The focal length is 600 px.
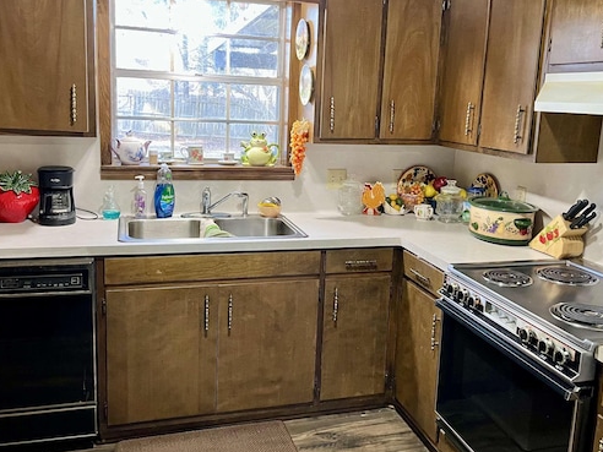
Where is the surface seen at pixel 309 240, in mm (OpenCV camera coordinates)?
(36, 66, 2732)

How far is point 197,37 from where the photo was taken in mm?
3164

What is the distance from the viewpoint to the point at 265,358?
9.28ft

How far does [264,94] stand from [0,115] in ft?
4.34

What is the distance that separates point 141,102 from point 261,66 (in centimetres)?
67

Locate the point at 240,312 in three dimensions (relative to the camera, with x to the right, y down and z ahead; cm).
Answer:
(-27, 39, 274)

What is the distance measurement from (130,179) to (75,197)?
281mm

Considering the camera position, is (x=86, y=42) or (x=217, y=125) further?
(x=217, y=125)

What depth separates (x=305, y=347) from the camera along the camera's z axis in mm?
2875

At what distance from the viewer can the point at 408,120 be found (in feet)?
10.4

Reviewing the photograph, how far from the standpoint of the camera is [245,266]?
269cm

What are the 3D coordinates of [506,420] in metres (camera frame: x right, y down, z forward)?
(0.70, 0.67, 2.07)

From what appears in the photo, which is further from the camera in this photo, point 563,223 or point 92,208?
point 92,208

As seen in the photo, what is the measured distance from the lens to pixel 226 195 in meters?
3.26

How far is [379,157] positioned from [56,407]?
207 centimetres

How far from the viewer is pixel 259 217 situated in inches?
126

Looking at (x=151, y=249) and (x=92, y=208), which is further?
(x=92, y=208)

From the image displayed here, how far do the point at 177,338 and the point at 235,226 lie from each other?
73 centimetres

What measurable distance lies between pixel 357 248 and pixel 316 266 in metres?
0.21

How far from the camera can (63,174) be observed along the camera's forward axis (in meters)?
2.79

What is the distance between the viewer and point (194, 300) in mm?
2664
